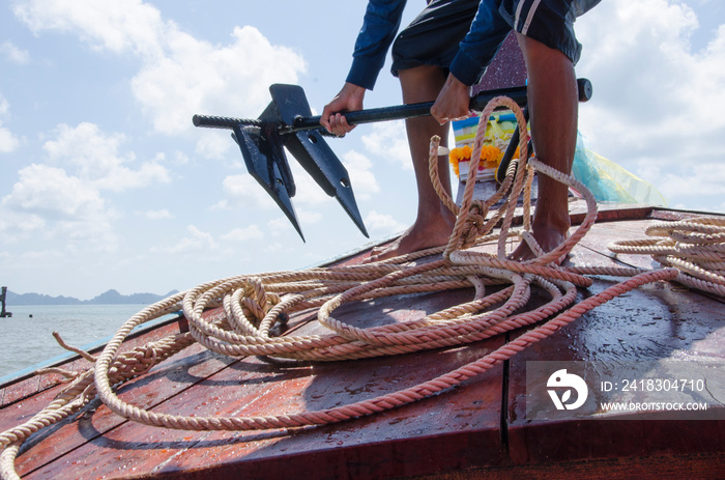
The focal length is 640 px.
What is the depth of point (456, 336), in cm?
57.1
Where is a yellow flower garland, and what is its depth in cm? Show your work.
Position in the image: (486, 157)
Edge pixels: (448, 158), (518, 154)
Apparent span = √((518 - 448)² + (158 - 154)²) = 70 px
Actual span ≈ 18.0 cm
Depth = focal length · actual span / apparent span = 640 · 18.0 / 70 = 164.6 cm
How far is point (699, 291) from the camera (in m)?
0.638
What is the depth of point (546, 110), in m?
0.762
